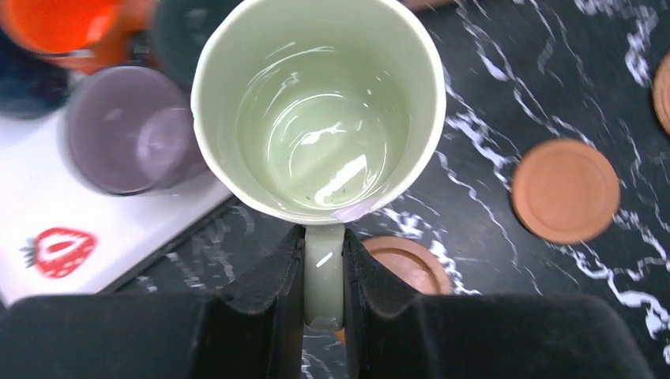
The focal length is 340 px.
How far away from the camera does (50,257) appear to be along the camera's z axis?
0.31 metres

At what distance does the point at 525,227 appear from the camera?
0.30 meters

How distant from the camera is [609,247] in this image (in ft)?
0.97

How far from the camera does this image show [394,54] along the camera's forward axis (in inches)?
5.17

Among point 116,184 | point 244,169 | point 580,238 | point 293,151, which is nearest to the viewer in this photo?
point 244,169

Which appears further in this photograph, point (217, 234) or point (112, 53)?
point (217, 234)

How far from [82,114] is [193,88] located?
0.17 m

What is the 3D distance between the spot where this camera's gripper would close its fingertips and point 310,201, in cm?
2.0

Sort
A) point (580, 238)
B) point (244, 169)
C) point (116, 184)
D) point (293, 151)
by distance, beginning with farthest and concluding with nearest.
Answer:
point (580, 238), point (116, 184), point (293, 151), point (244, 169)

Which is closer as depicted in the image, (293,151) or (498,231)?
(293,151)

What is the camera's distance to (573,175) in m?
0.29

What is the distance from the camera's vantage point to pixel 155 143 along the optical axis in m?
0.24

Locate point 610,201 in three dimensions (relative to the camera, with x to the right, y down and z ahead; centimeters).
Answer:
(24.3, 0.8, 29.1)

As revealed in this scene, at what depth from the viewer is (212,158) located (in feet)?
0.36

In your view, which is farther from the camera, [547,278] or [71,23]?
[547,278]

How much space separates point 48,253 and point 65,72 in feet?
0.55

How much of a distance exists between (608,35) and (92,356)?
0.41m

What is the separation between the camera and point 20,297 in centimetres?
30.5

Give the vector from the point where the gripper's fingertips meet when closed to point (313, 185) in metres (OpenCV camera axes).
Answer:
(-0.005, -0.021, 0.016)

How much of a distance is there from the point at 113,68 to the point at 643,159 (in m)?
0.43

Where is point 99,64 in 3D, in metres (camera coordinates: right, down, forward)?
(-0.166, -0.093, 0.244)

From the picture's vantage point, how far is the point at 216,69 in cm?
11.9

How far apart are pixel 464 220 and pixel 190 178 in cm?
23.4

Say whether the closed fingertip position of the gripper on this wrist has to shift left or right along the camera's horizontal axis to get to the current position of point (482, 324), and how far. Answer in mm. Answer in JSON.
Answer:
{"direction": "right", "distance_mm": 17}

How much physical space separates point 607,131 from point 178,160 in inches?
14.10

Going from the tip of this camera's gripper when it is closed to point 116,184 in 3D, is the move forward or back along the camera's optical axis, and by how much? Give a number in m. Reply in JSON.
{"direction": "forward", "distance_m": 0.077}

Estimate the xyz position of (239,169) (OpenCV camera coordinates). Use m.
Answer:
(-0.034, -0.009, 0.130)
